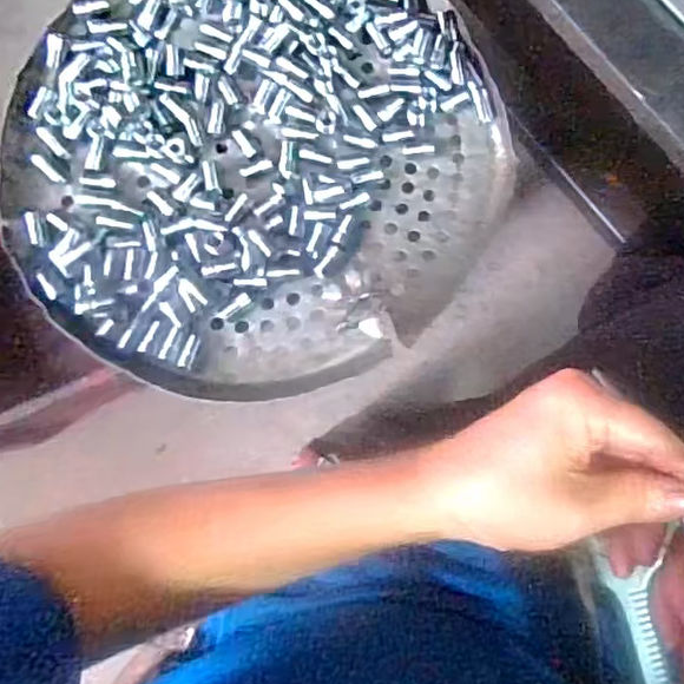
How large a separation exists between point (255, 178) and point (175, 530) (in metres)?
0.351

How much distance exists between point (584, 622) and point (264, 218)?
374mm

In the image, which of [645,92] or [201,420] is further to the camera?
[201,420]

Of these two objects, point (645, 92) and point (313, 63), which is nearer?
point (645, 92)

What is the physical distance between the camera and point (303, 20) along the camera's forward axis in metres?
0.578

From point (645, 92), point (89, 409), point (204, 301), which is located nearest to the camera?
point (645, 92)

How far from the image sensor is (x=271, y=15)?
584 mm

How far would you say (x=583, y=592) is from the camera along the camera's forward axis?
41.0 cm

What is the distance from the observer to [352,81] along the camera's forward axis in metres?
0.580

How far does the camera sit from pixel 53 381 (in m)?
0.909

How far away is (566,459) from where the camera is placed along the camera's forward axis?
0.896 ft

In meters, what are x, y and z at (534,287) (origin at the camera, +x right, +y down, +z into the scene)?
(0.272, -0.080, 0.923)

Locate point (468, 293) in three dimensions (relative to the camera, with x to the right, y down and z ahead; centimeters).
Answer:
(18.0, -7.1, 92.7)

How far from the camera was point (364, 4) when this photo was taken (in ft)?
1.858

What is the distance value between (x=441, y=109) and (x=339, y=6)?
12.3cm

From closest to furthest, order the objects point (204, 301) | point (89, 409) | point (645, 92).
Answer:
point (645, 92) → point (204, 301) → point (89, 409)

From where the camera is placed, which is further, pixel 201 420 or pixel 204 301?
pixel 201 420

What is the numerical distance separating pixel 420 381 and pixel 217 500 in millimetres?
666

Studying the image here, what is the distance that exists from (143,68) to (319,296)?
0.239 metres

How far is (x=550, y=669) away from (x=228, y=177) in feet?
1.435

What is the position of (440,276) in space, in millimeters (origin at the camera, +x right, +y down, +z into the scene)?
(84, -55, 550)

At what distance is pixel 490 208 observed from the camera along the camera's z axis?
1.835 ft

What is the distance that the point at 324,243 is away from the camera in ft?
1.854
